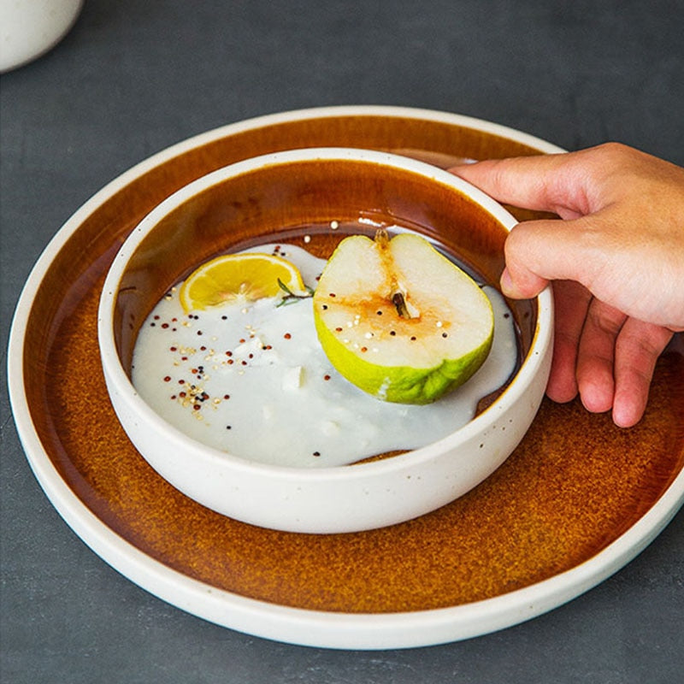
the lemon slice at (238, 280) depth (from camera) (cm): 63
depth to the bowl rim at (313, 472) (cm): 52
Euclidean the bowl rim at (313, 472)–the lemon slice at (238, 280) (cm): 13
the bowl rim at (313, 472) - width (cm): 15
